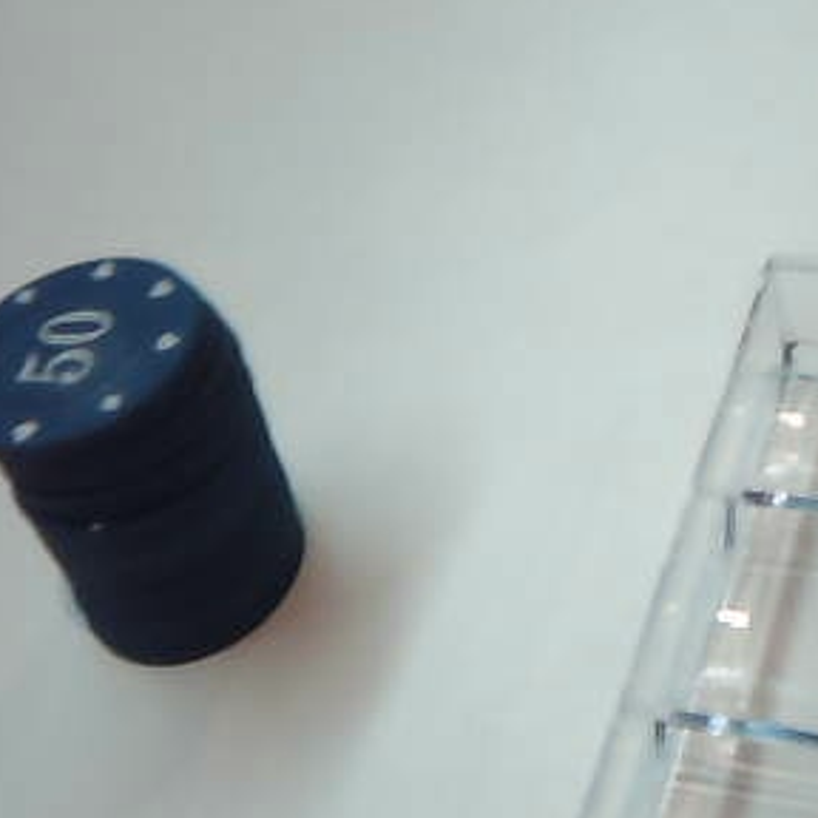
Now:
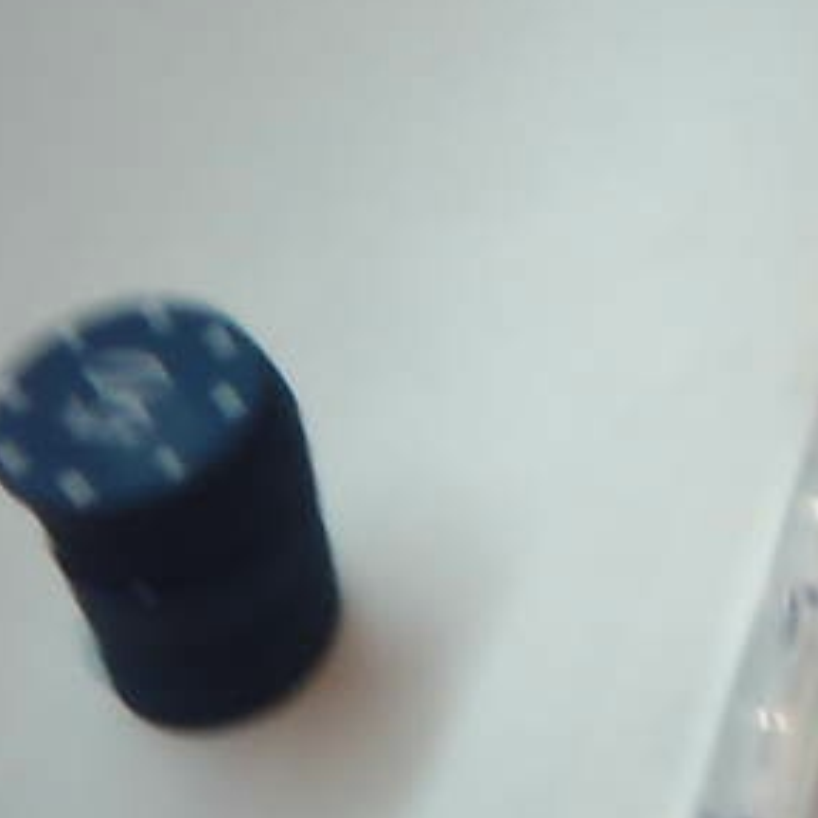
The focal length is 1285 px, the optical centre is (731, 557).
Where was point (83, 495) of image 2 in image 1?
[34, 441]
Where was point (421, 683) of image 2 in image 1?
[382, 606]
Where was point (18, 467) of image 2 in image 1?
out of view
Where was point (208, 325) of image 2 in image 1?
[154, 276]
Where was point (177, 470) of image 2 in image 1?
[117, 410]
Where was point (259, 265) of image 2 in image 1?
[232, 238]
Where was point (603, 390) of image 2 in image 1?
[555, 325]
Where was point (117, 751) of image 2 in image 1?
[101, 687]
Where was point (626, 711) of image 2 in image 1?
[575, 619]
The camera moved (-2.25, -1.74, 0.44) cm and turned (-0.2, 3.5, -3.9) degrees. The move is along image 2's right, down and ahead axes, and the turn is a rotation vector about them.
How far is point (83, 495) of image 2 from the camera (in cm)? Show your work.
In image 1: (34, 441)
Lens distortion: small
With the camera's turn undone = (34, 441) rotated by (0.2, -3.5, 3.9) degrees = (-61, 381)
Parallax in x = -61 − 83 = -144 px
Pixels from centre = -61 − 731 = -792 px
Depth = (focal length × move right − pixels from centre × move ahead) ÷ parallax = (1285 × (-2.25) − (-792) × 0.44) ÷ (-144) = (-2891.25 − (-348.48)) ÷ (-144) = -2542.77 ÷ (-144) = 17.7 cm
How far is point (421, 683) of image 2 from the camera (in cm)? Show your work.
In image 1: (382, 606)
Lens distortion: small
With the camera's turn undone = (382, 606) rotated by (0.2, -3.5, 3.9) degrees = (294, 575)
Parallax in x = 294 − 421 = -127 px
Pixels from centre = 294 − 731 = -437 px
Depth = (focal length × move right − pixels from centre × move ahead) ÷ parallax = (1285 × (-2.25) − (-437) × 0.44) ÷ (-127) = (-2891.25 − (-192.28)) ÷ (-127) = -2698.97 ÷ (-127) = 21.3 cm
